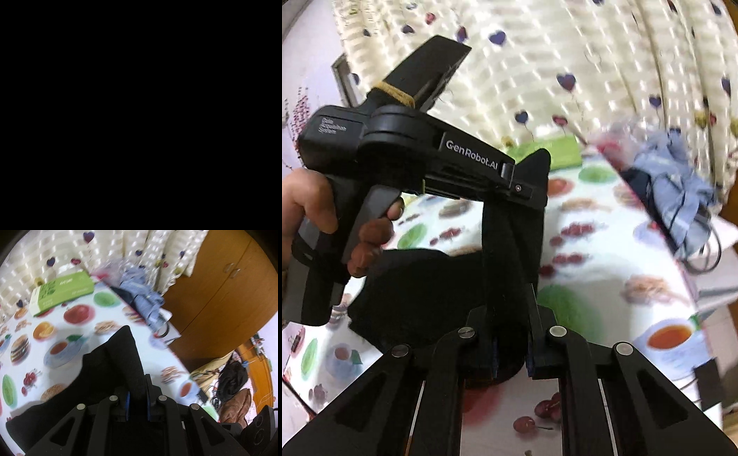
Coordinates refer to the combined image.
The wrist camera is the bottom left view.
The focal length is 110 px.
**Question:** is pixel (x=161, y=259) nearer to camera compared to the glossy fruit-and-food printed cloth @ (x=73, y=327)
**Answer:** No

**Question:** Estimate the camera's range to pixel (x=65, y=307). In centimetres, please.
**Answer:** 26.3 cm

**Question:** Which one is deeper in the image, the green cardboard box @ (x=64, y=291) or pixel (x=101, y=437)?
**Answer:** The green cardboard box @ (x=64, y=291)

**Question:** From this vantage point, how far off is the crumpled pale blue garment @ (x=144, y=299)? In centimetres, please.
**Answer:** 42.3 cm

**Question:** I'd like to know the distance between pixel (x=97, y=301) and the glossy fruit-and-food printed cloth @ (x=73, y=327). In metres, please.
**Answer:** 0.123 m

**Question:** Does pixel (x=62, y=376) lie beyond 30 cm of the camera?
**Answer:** No

